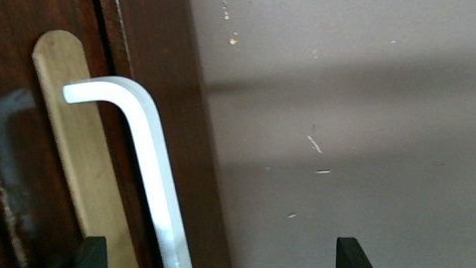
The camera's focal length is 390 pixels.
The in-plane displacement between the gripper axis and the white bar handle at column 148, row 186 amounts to 0.030 meters to the left and 0.026 meters up.
